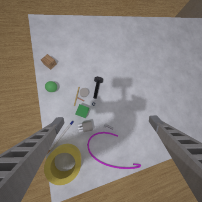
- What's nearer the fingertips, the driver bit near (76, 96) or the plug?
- the plug
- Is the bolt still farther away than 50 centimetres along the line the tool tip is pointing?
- nope
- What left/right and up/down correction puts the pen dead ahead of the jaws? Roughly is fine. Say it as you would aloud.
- seventeen centimetres left and twenty centimetres down
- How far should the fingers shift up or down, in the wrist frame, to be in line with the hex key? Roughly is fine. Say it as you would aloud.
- nineteen centimetres down
